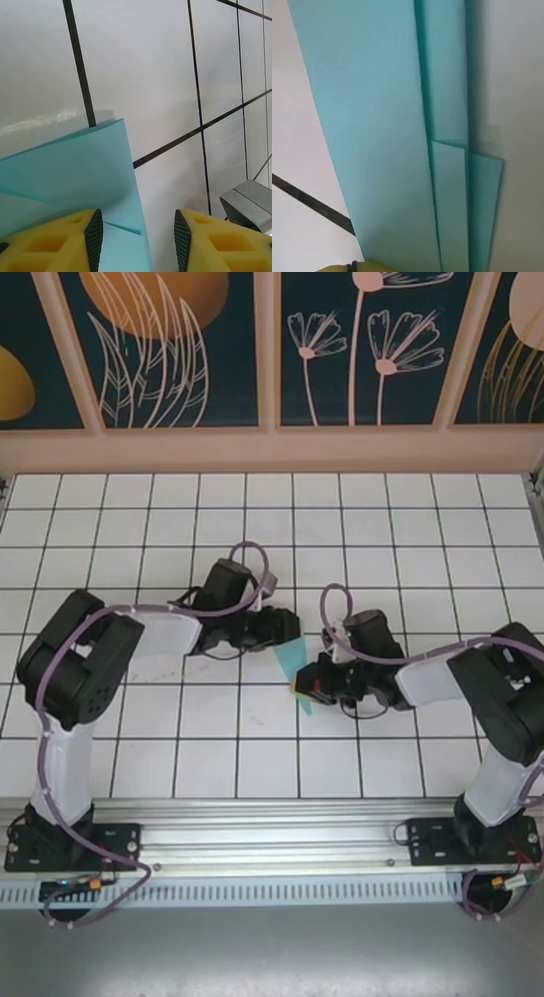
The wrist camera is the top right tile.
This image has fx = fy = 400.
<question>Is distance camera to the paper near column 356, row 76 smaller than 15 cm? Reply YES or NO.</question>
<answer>YES</answer>
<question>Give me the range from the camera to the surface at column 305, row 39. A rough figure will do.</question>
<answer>9 cm</answer>
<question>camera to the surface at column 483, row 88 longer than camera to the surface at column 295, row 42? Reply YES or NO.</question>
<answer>NO</answer>
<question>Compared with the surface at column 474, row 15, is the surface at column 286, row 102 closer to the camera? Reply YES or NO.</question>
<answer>NO</answer>
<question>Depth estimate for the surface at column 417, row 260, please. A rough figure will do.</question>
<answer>8 cm</answer>
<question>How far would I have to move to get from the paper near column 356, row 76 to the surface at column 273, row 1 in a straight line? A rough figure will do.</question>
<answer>4 cm</answer>
